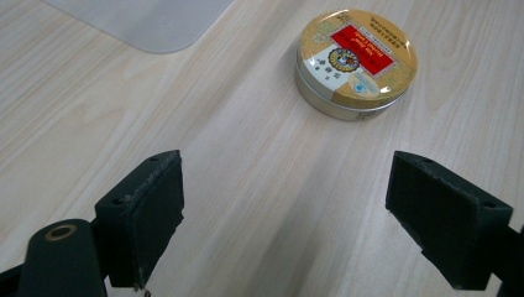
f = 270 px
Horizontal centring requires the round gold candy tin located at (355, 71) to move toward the left.
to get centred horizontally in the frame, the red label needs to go left.
